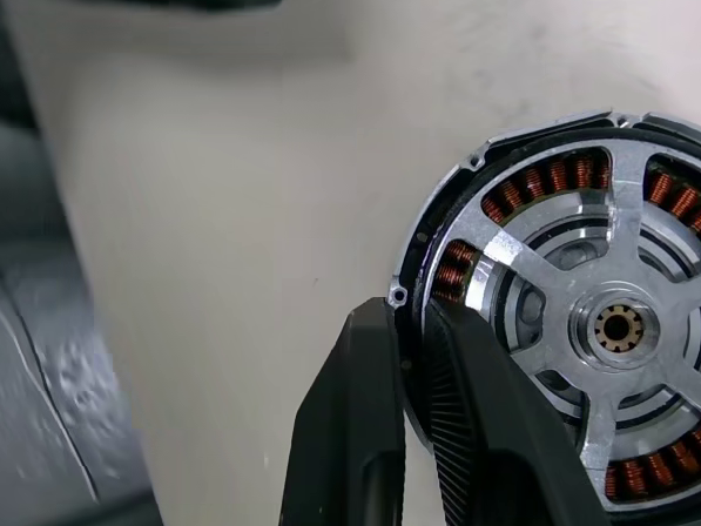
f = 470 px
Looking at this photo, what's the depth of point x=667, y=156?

Approx. 9.1 cm

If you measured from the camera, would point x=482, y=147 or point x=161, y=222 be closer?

Point x=482, y=147

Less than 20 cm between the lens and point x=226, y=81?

Yes

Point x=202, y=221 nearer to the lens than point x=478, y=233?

No

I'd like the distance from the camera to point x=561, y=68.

Approx. 14.1 cm

